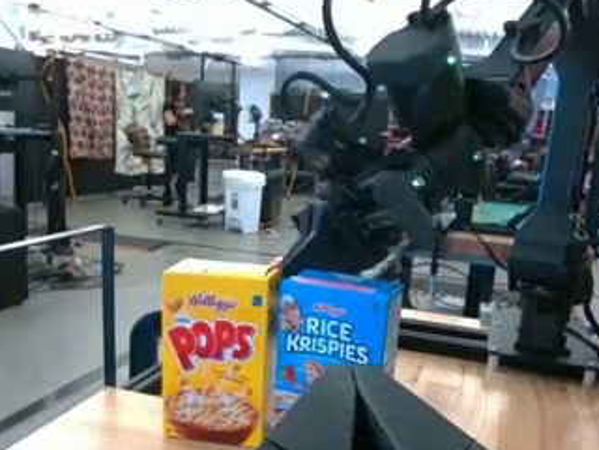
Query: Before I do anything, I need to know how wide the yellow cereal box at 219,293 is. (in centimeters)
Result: 7.8 centimeters
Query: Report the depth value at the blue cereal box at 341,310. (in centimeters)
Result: 37.9 centimeters
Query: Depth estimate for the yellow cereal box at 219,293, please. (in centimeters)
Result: 39.2 centimeters
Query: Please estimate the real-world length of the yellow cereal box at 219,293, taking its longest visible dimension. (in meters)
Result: 0.123 meters
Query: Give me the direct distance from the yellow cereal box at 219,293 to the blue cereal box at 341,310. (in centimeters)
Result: 7.9 centimeters
